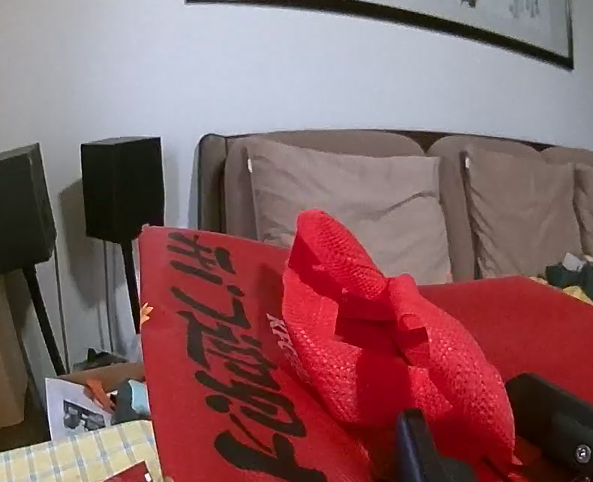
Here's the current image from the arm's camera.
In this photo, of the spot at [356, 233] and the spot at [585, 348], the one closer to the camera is the spot at [585, 348].
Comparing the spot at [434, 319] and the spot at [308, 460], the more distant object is the spot at [434, 319].
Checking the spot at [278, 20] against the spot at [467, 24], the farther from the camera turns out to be the spot at [467, 24].
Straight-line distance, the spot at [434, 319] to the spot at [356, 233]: 0.954 m.
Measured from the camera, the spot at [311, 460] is 0.089 m away.
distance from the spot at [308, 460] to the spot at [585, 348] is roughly 0.113 m
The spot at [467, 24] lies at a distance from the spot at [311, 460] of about 1.766 m.
